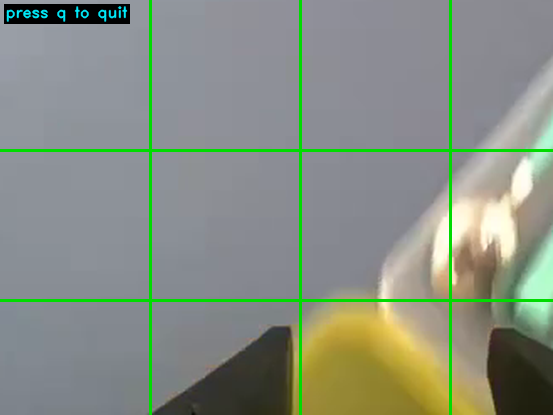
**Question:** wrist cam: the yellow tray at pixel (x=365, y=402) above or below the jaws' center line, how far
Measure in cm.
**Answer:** 11.0 cm down

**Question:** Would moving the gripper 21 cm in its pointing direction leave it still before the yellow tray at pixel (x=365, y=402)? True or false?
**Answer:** false

